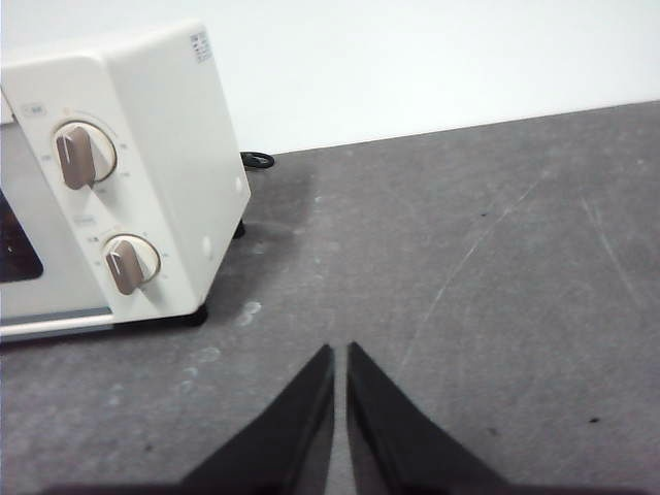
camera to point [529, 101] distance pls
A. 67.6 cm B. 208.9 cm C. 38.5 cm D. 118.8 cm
A

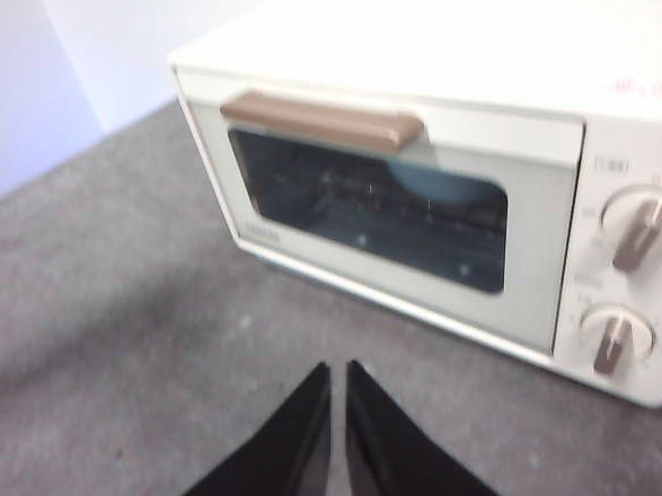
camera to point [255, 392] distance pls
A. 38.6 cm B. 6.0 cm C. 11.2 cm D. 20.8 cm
A

